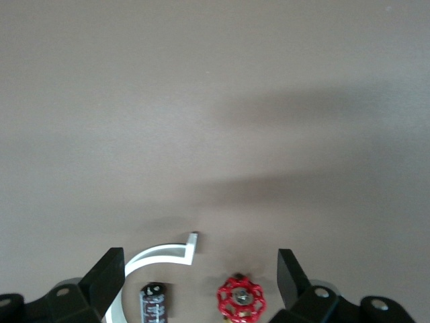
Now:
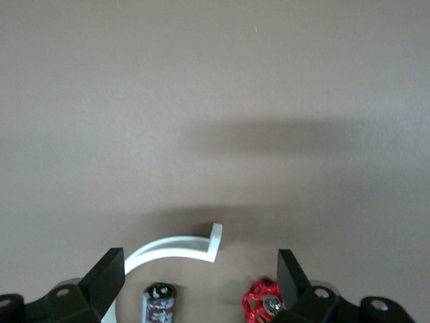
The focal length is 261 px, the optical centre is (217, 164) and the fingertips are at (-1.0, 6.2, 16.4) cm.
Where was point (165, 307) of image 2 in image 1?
[158, 302]
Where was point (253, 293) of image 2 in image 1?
[225, 287]
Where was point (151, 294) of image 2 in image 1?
[146, 292]
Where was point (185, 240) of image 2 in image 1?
[169, 248]
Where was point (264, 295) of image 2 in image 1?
[234, 288]
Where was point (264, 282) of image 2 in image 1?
[236, 278]
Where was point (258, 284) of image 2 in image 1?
[230, 280]
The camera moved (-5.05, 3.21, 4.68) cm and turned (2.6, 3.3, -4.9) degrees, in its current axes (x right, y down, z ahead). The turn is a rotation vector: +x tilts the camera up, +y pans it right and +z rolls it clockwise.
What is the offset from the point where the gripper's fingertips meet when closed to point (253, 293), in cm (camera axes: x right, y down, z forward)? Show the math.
In image 1: (225, 287)
Lens distortion: small
Corrected for the turn = (225, 287) rotated by (-2.6, -3.3, 4.9) degrees = (199, 302)
Parallax in x = 199 - 253 = -54 px
Pixels from centre = 199 - 217 = -18 px
Depth = (focal length * move right - pixels from centre * move ahead) / parallax = (261 * (-5.05) - (-18) * 4.68) / (-54) = (-1318.05 - (-84.24)) / (-54) = -1233.81 / (-54) = 22.8 cm
Right of the camera = (x - centre x) * depth / focal length = (253 - 217) * 22.8 / 261 = 3.1 cm
Down from the camera = (y - centre y) * depth / focal length = (293 - 164) * 22.8 / 261 = 11.3 cm
From the fingertips = (right, down, depth) - fingertips = (3.1, 11.3, 22.8) - (-1.0, 6.2, 16.4) = (4.1, 5.1, 6.4) cm
Would closing now pinch that exact spot? no
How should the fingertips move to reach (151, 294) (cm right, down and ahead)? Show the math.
In image 1: (146, 292)
Lens distortion: small
Corrected for the turn = (146, 292) rotated by (-2.6, -3.3, 4.9) degrees = (116, 302)
Parallax in x = 116 - 151 = -35 px
Pixels from centre = 116 - 217 = -101 px
Depth = (focal length * move right - pixels from centre * move ahead) / parallax = (261 * (-5.05) - (-101) * 4.68) / (-35) = (-1318.05 - (-472.68)) / (-35) = -845.37 / (-35) = 24.2 cm
Right of the camera = (x - centre x) * depth / focal length = (151 - 217) * 24.2 / 261 = -6.1 cm
Down from the camera = (y - centre y) * depth / focal length = (294 - 164) * 24.2 / 261 = 12.1 cm
From the fingertips = (right, down, depth) - fingertips = (-6.1, 12.1, 24.2) - (-1.0, 6.2, 16.4) = (-5.1, 5.9, 7.8) cm
Would closing now pinch that exact spot? no
